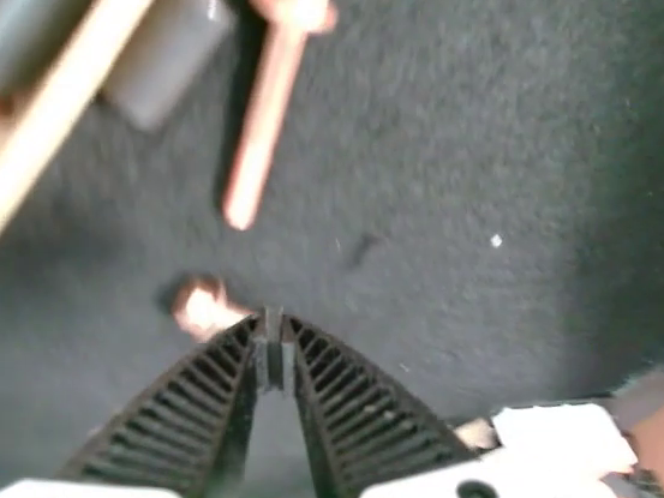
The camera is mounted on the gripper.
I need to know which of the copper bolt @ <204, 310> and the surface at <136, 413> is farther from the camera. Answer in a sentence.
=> The copper bolt @ <204, 310> is more distant.
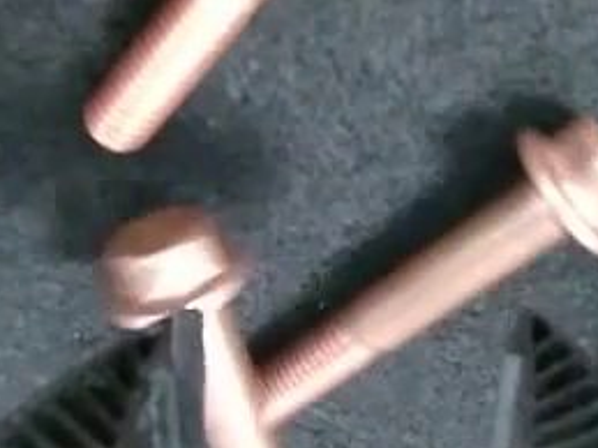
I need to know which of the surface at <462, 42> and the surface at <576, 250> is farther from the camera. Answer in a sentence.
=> The surface at <576, 250> is more distant.
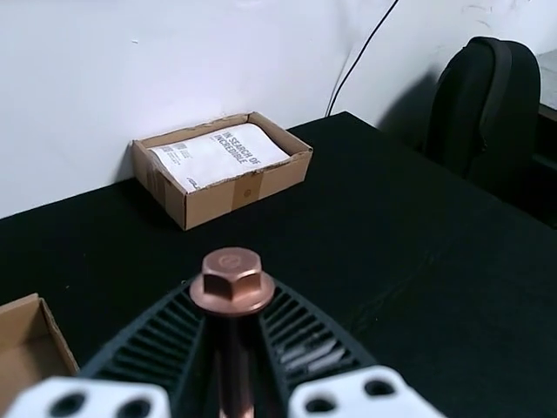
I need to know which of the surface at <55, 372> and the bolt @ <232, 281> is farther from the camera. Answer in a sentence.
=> The surface at <55, 372> is more distant.
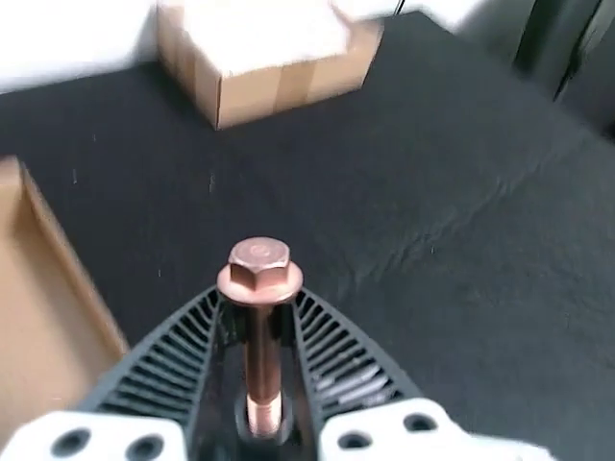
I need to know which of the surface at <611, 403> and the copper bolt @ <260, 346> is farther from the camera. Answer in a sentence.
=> The surface at <611, 403> is more distant.
